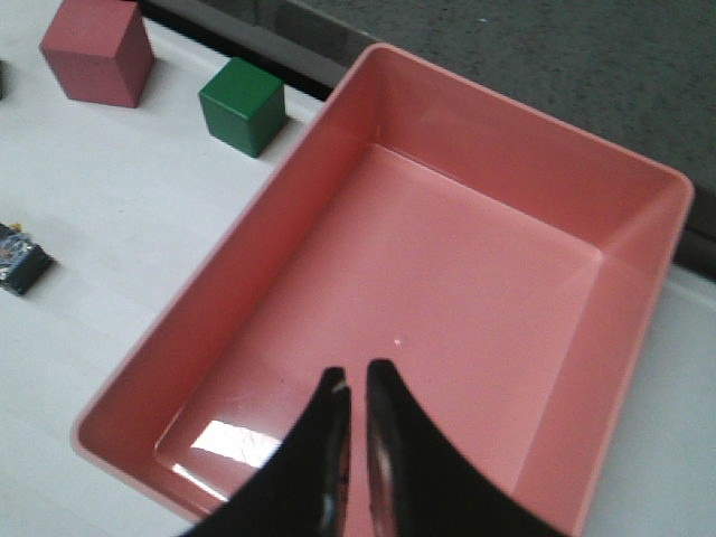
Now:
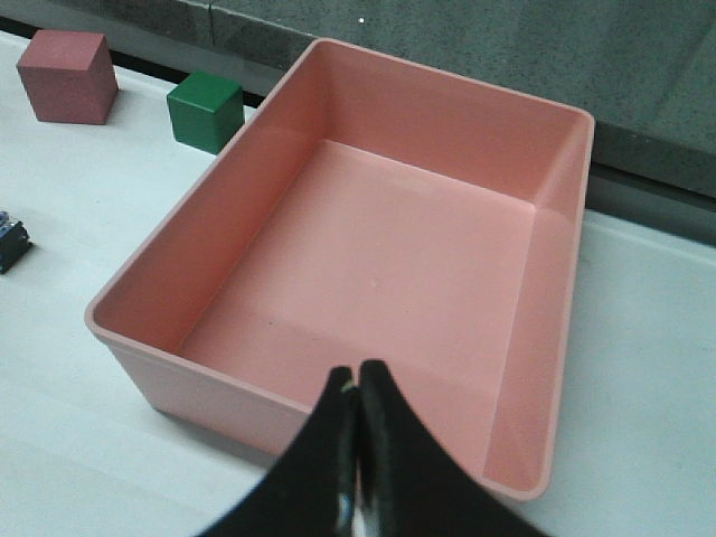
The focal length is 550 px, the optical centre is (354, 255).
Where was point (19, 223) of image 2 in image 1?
[37, 246]
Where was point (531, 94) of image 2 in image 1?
[624, 139]
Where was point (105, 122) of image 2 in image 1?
[137, 104]
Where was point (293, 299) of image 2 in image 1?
[313, 353]
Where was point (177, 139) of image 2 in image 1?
[211, 134]
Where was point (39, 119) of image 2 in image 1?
[67, 97]
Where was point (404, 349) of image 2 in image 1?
hidden
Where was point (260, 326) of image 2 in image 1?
[274, 383]
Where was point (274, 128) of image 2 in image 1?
[308, 163]
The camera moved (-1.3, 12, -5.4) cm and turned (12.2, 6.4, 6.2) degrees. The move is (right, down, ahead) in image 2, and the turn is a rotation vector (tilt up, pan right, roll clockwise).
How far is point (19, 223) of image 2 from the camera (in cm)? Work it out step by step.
Same point in image 1: (37, 246)
Lens distortion: small
With the camera's turn undone = (37, 246) rotated by (-12.2, -6.4, -6.2) degrees = (-54, 410)
Disparity in y = 410 − 223 = 187 px
Pixels from centre = 410 − 255 = 155 px
Depth = (focal length × move down − pixels from centre × move ahead) ÷ disparity = (550 × 12 − 155 × (-5.4)) ÷ 187 = (6600 − (-837)) ÷ 187 = 7437 ÷ 187 = 39.8 cm
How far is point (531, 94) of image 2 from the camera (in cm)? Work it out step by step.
Same point in image 1: (624, 139)
Lens distortion: small
With the camera's turn undone = (624, 139) rotated by (-12.2, -6.4, -6.2) degrees = (539, 237)
Disparity in y = 237 − 94 = 143 px
Pixels from centre = 237 − 255 = -18 px
Depth = (focal length × move down − pixels from centre × move ahead) ÷ disparity = (550 × 12 − (-18) × (-5.4)) ÷ 143 = (6600 − 97.2) ÷ 143 = 6502.8 ÷ 143 = 45.5 cm
